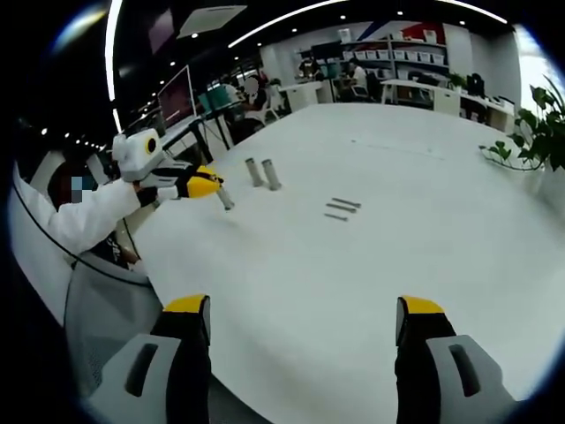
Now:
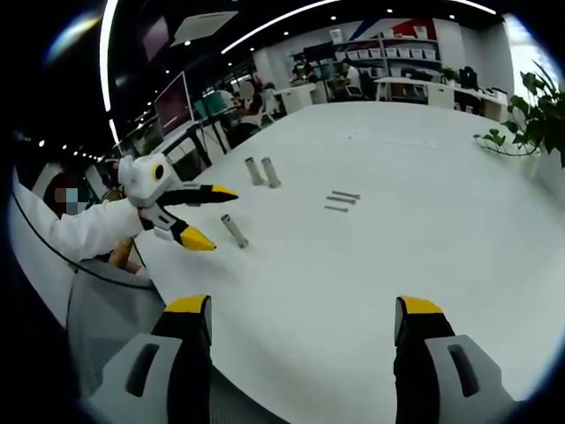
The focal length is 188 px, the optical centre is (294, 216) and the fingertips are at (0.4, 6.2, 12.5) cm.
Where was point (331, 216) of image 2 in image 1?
[331, 223]
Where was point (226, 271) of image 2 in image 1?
[224, 271]
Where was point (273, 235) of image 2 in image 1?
[271, 239]
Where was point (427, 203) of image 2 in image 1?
[429, 214]
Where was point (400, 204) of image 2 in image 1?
[401, 214]
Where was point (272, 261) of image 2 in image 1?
[270, 265]
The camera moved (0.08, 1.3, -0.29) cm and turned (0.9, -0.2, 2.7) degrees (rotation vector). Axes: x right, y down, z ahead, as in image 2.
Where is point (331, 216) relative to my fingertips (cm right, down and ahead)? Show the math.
In image 1: (331, 223)
Lens distortion: small
Corrected for the turn = (331, 223) rotated by (-0.9, 0.2, -2.7) degrees = (332, 224)
Parallax in y = 224 - 216 = 8 px, too small to triangulate
Depth: about 28.8 cm
Right of the camera = (x - centre x) * depth / focal length = (331 - 294) * 28.8 / 188 = 5.7 cm
Down from the camera = (y - centre y) * depth / focal length = (216 - 216) * 28.8 / 188 = 0.0 cm
Offset = (right, down, depth) - fingertips = (5.7, 0.0, 28.8) - (0.4, 6.2, 12.5) = (5.3, -6.2, 16.3) cm
Between the fingers? no
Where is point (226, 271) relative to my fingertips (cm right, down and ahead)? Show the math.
In image 1: (224, 271)
Lens distortion: small
Corrected for the turn = (224, 271) rotated by (-0.9, 0.2, -2.7) degrees = (227, 277)
Parallax in y = 277 - 271 = 6 px, too small to triangulate
Depth: about 26.2 cm
Right of the camera: about -10.4 cm
Down from the camera: about 8.4 cm
Offset = (right, down, depth) - fingertips = (-10.4, 8.4, 26.2) - (0.4, 6.2, 12.5) = (-10.8, 2.2, 13.7) cm
Between the fingers? no
